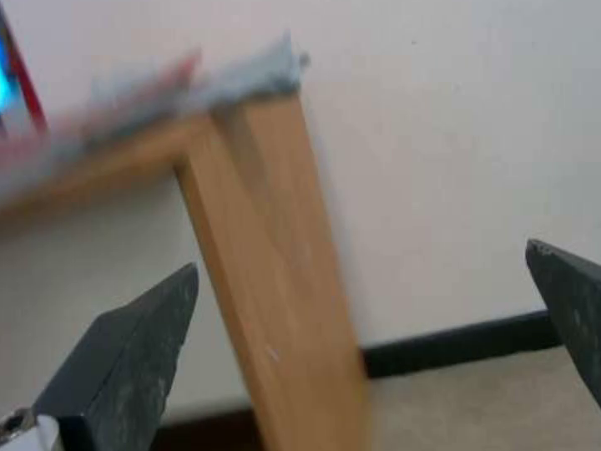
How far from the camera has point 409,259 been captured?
26.18 inches

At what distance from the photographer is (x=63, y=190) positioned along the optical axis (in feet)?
0.93

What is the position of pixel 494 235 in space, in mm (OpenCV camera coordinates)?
(311, 12, 628)

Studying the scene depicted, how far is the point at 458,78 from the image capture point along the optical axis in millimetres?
564

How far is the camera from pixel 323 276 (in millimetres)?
540

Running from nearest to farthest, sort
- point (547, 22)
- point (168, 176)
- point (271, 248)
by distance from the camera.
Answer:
point (168, 176) < point (271, 248) < point (547, 22)

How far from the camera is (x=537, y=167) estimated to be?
58.2 centimetres

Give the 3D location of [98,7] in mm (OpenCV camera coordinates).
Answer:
(-300, -244, 625)

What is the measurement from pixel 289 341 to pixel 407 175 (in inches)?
12.79

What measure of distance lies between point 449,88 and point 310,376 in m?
0.36

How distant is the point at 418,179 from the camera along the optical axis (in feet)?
2.03

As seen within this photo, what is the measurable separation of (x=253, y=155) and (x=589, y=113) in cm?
49.0

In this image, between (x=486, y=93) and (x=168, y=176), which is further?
(x=486, y=93)

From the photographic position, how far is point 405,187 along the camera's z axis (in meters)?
0.63

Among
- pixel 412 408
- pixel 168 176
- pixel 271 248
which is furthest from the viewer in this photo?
pixel 412 408

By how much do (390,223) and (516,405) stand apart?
11.08 inches

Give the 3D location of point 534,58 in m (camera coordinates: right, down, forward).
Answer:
(0.325, -0.174, 0.537)

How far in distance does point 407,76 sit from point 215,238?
1.289ft

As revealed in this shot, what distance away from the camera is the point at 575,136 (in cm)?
55.9

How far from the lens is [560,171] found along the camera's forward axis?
57.9 centimetres

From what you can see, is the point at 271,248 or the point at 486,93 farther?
the point at 486,93

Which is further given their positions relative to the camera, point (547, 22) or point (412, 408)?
point (412, 408)

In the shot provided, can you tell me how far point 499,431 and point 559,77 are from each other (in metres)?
0.39
